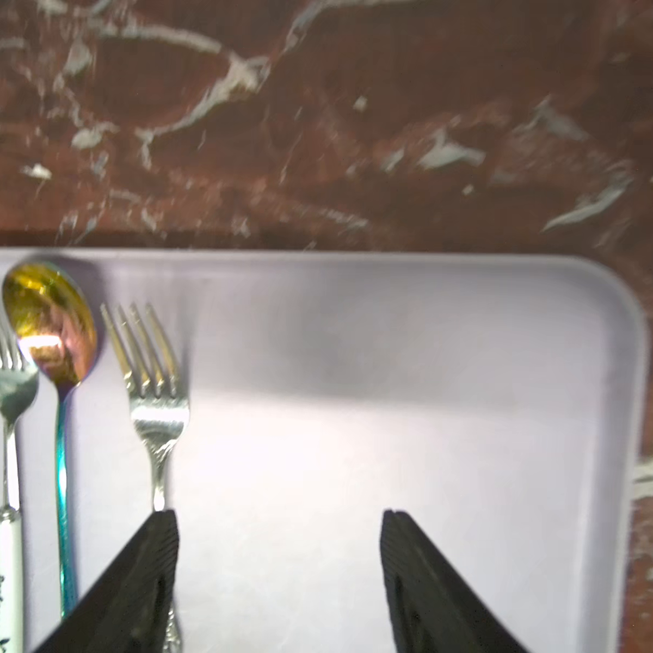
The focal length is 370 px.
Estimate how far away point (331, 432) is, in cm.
16.4
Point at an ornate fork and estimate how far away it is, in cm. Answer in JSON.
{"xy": [156, 390], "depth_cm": 16.8}
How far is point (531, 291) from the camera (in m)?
0.153
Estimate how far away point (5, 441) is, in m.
0.174
